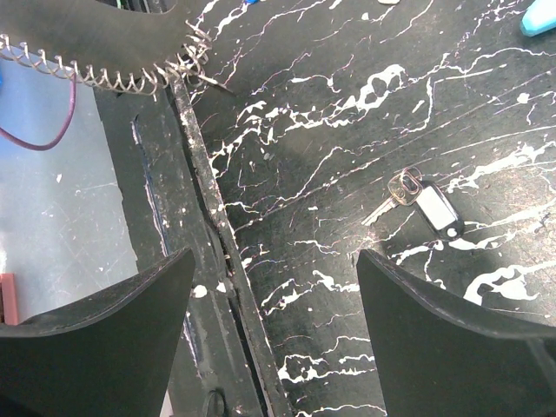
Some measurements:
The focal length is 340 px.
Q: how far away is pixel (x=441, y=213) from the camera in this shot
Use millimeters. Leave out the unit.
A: 240
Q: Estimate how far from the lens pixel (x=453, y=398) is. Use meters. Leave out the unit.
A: 0.070
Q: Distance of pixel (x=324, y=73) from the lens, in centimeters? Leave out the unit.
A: 29.5
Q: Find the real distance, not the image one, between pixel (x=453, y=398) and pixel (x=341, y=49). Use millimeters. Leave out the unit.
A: 280
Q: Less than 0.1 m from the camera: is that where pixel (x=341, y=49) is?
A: No
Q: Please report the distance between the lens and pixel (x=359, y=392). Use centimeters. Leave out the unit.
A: 26.7
